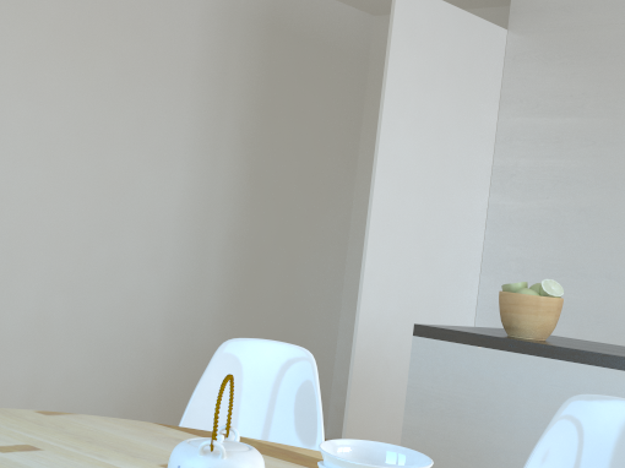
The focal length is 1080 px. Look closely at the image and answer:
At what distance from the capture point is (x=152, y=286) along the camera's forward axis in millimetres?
5662

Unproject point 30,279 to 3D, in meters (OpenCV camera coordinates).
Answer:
(-1.33, 0.22, 5.08)

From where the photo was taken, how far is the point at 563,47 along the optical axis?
5354mm

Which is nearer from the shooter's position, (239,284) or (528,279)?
(528,279)

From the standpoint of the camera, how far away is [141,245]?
559 cm

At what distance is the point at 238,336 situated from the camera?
618 cm

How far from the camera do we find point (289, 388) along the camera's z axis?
111 inches

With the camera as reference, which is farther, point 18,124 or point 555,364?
point 18,124

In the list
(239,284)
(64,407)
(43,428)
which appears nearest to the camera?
(43,428)

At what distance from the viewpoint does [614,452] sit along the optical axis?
2373 mm

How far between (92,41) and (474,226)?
210 centimetres

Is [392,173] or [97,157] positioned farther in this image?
[97,157]

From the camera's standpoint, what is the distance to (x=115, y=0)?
5.34m

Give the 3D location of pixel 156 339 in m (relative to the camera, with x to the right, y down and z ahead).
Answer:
(-0.83, 0.56, 5.71)

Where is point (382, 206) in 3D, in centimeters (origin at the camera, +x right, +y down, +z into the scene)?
(32, -12, 487)

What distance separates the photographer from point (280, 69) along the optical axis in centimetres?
628

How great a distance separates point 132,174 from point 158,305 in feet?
2.35

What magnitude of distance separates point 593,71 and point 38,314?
2.90m

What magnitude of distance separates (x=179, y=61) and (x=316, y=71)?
111 cm

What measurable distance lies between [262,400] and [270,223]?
3.54 metres

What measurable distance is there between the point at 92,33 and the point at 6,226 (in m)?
1.04

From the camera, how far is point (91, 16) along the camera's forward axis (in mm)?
5237

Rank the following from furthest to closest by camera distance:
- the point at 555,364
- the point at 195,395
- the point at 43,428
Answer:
the point at 555,364, the point at 195,395, the point at 43,428
